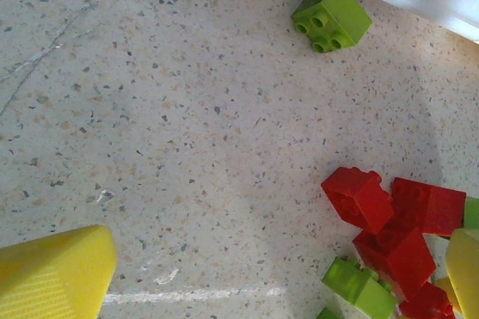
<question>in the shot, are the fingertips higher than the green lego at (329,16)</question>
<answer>No.</answer>
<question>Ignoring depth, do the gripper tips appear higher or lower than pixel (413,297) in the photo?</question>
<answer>Higher.</answer>
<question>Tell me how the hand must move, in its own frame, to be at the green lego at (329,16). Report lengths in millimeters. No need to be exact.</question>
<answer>right by 25, then up by 42, then forward by 116</answer>
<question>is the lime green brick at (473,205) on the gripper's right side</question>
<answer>Yes.</answer>
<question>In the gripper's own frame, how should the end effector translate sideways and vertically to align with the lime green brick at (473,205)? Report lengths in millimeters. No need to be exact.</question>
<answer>right by 139, then down by 90</answer>
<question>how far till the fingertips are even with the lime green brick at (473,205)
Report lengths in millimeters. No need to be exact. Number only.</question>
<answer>120</answer>
